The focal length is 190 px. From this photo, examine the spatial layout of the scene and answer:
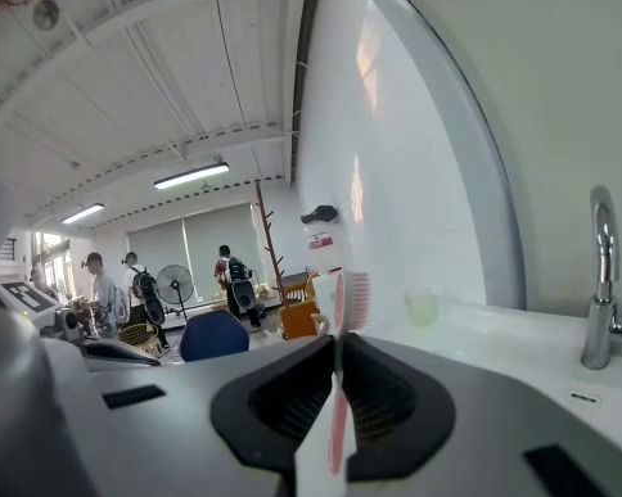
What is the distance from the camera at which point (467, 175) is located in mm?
355

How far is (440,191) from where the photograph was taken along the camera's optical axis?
433mm

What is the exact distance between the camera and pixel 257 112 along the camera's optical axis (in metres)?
2.19

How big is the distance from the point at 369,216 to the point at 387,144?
14.79 inches

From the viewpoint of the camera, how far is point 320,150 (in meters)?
1.58

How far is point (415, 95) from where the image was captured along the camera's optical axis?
0.40 m

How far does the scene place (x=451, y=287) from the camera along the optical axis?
46.1 cm

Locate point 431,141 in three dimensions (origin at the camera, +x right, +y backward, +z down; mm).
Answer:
(311, -411, -285)

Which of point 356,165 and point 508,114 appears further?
point 356,165

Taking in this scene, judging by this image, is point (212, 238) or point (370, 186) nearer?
point (370, 186)

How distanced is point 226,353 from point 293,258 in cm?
300.8

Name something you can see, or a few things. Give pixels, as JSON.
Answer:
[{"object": "toothbrush", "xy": [337, 364]}]

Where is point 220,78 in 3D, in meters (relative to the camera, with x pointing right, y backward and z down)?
(-0.991, -1.532, -1.686)

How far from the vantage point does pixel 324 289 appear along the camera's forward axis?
4.616 feet

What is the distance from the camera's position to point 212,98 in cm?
176.4

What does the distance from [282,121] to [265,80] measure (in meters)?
0.80

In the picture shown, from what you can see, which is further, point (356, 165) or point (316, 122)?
point (316, 122)

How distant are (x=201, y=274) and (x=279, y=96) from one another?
3620 mm
